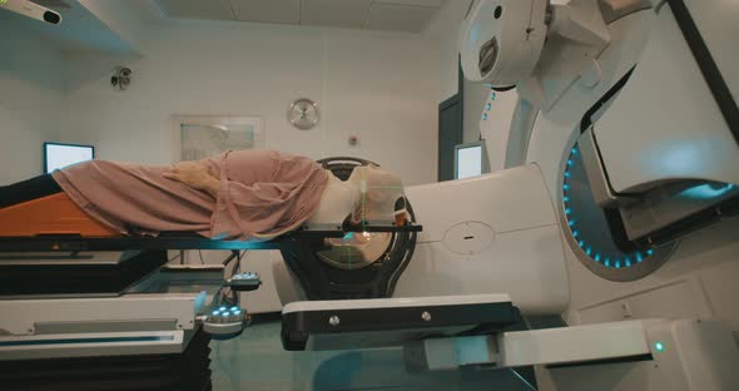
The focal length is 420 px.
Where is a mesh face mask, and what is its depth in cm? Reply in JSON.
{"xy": [380, 194], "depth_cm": 179.3}
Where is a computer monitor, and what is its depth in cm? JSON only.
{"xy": [65, 156], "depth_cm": 414.1}
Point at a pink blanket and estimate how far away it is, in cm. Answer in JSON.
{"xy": [186, 208], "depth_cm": 167.2}
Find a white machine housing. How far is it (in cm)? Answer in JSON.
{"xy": [480, 242], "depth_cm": 201.3}
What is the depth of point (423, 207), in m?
2.11
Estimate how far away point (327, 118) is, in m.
4.82
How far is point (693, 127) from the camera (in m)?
1.23
